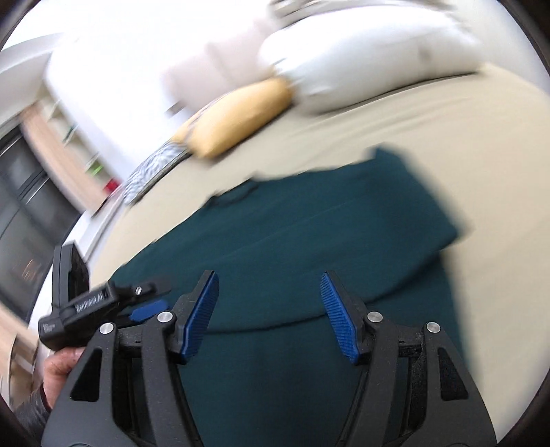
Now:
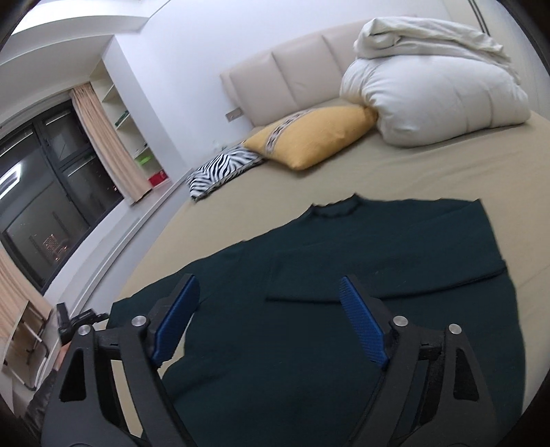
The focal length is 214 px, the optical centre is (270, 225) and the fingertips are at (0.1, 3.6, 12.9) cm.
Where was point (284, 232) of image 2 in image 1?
[187, 228]
